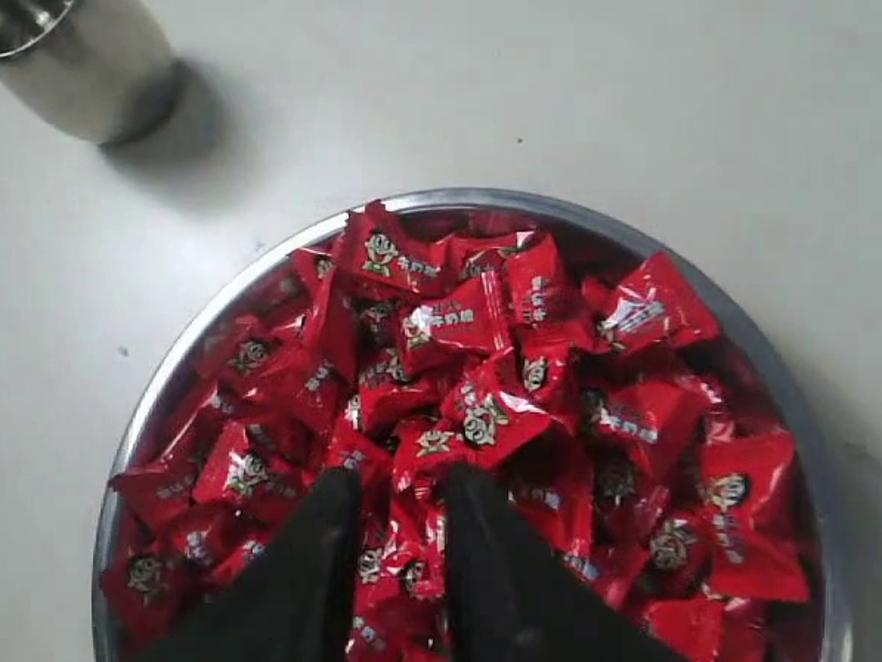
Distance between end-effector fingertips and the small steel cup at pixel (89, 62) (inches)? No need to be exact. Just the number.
11
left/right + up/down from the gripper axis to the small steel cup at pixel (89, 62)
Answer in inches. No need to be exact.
left 5, up 3
